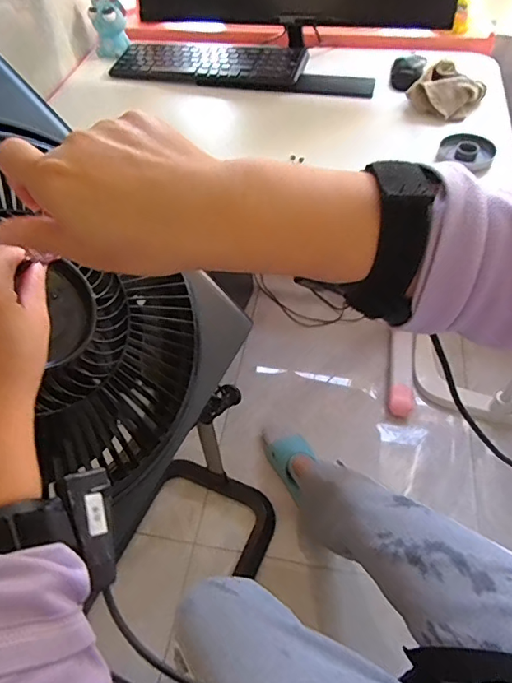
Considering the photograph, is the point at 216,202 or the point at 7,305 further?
the point at 7,305

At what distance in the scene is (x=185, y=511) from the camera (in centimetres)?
109.8

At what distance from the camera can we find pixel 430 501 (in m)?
1.12

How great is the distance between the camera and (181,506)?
1.10 metres

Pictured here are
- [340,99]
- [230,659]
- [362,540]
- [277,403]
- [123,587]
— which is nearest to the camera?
[230,659]

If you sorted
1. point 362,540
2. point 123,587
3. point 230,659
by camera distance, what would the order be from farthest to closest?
point 123,587 → point 362,540 → point 230,659

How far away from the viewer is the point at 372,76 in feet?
2.98

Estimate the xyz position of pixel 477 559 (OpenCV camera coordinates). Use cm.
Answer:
(25.1, 24.7, 56.6)

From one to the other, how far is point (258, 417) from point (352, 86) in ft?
2.54

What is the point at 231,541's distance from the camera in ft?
3.51

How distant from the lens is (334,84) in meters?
0.88

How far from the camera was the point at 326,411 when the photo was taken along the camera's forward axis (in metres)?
1.27

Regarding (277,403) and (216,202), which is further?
(277,403)

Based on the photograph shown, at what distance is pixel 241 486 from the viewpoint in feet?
3.68

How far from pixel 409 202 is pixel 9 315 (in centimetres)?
22.6

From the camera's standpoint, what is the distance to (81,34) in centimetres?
101.2

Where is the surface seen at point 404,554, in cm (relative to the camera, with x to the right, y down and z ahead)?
(18.3, 26.2, 61.5)

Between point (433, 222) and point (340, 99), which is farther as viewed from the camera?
point (340, 99)

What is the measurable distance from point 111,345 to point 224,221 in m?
0.23

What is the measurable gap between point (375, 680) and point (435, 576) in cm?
12.8

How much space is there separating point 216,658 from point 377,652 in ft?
1.91

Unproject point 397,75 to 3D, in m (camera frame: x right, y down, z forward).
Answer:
(0.248, -0.466, 0.872)

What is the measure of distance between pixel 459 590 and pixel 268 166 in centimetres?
53.1
